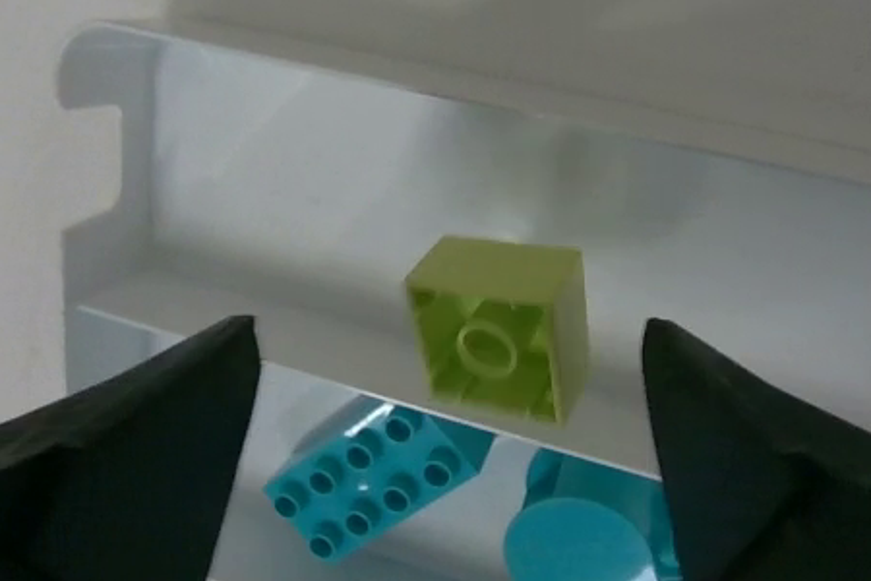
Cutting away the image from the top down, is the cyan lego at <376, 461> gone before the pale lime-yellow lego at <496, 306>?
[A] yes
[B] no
B
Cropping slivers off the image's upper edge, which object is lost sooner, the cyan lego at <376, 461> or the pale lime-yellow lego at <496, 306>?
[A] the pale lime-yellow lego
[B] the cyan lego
A
